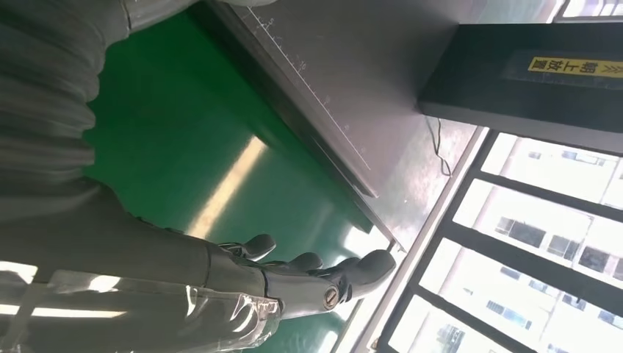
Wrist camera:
How far from the camera would you say the surface at (183, 143) is? Measure in cm. Digits only.
Answer: 30.3
Please tell me the depth of the surface at (242, 23) as seen from the camera. Measure in cm. Digits only.
Answer: 23.9
Give the 3D distance separating the surface at (244, 17) and the surface at (204, 73). Measure in cm. Digits only.
Answer: 7.9
What distance is the surface at (405, 187) from the camera at? Measure in cm. Digits only.
Answer: 54.7
Now determine: the surface at (362, 100) or the surface at (204, 73), which is farther from the camera?
Answer: surface at (362, 100)
